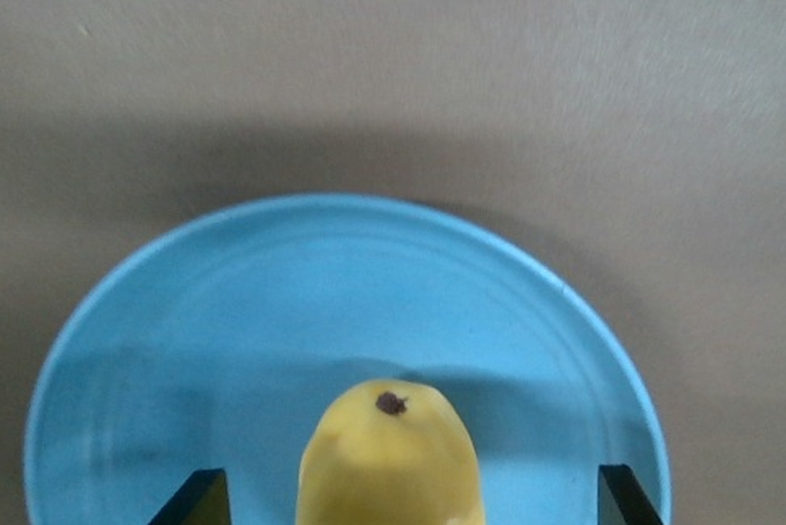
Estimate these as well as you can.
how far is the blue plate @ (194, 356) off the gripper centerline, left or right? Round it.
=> 3 inches to the left
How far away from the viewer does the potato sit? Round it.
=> Roughly 6 inches
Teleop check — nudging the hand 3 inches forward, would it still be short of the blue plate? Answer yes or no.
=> No
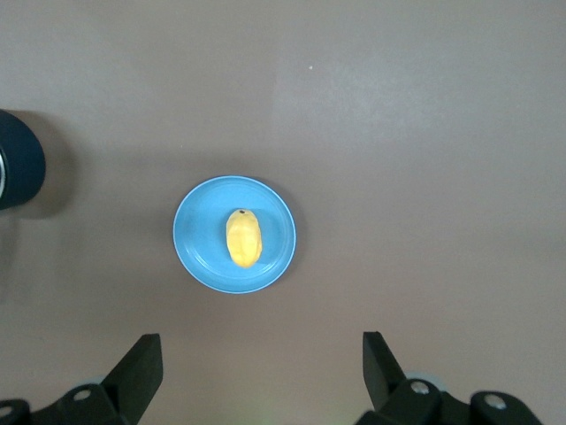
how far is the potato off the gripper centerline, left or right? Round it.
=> 2 inches to the left
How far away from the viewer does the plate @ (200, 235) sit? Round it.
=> Roughly 22 inches
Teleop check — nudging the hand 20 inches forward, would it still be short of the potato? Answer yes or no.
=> No
